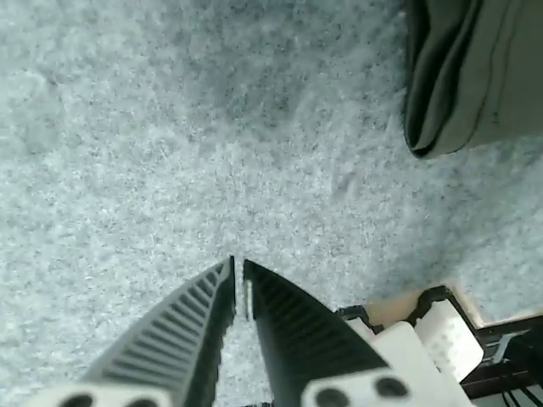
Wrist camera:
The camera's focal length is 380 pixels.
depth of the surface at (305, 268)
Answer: Its depth is about 203 mm.
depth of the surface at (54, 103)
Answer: Its depth is about 140 mm.
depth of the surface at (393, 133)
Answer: Its depth is about 169 mm.
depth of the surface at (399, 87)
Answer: Its depth is about 158 mm.
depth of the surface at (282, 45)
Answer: Its depth is about 142 mm.
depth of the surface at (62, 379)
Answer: Its depth is about 218 mm.
